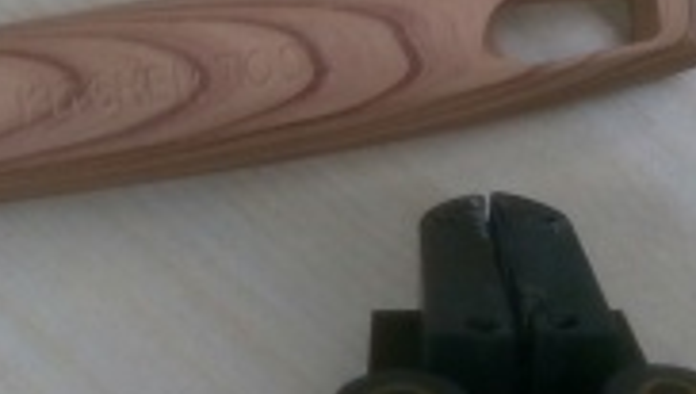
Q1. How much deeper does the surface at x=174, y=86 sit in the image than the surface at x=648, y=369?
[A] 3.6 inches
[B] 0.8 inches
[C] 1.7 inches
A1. [C]

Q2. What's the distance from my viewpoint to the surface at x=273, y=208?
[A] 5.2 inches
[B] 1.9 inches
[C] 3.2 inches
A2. [A]

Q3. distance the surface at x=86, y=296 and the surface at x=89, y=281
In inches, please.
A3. 0.1 inches.

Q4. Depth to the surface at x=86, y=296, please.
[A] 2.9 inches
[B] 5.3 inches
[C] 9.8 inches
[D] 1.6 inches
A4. [B]

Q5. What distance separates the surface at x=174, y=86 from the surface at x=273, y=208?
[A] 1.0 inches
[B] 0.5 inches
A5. [A]

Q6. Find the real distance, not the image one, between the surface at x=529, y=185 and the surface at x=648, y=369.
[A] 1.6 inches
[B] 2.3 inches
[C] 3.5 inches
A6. [B]

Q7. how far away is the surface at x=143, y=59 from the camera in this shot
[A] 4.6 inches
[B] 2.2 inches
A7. [A]

